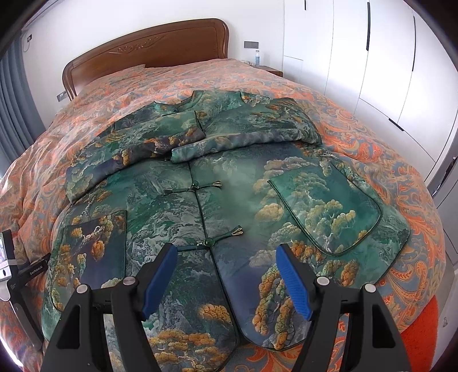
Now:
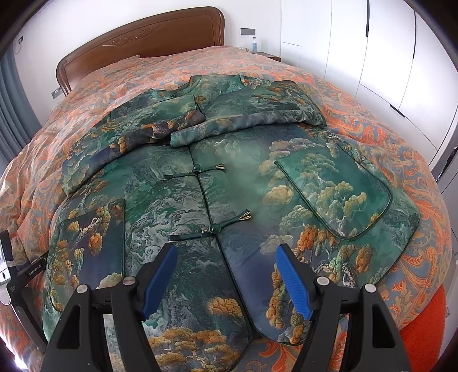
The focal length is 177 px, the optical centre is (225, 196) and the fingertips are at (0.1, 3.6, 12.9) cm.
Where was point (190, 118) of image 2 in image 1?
[190, 135]
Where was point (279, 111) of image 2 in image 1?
[275, 130]
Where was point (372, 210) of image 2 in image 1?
[360, 227]
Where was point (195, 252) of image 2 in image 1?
[190, 263]
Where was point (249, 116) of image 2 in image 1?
[247, 135]
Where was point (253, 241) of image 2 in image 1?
[244, 255]
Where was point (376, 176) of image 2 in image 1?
[367, 194]
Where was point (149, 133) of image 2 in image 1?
[151, 148]
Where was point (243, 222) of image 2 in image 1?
[235, 237]
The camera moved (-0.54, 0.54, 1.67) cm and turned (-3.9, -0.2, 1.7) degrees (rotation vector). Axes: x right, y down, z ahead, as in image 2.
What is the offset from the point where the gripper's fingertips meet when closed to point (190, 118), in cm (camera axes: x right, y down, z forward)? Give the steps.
In image 1: (190, 135)
Lens distortion: small
Without the rotation = (190, 135) rotated by (3.9, 0.2, -1.7) degrees = (188, 122)
Shift in y = 122 - 118 = 4 px, too small to triangulate
Estimated depth ~ 29.2 cm
Right of the camera ~ -6.4 cm
Down from the camera ~ -14.2 cm
Offset = (right, down, depth) - fingertips = (-6.4, -14.2, 29.2) - (0.1, 3.6, 12.9) = (-6.5, -17.8, 16.3) cm
Between the fingers? no
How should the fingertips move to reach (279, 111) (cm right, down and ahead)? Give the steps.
In image 1: (275, 130)
Lens distortion: too large to triangulate
Estimated depth ~ 28.8 cm
Right of the camera ~ 9.9 cm
Down from the camera ~ -15.8 cm
Offset = (right, down, depth) - fingertips = (9.9, -15.8, 28.8) - (0.1, 3.6, 12.9) = (9.8, -19.4, 15.9) cm
Between the fingers? no
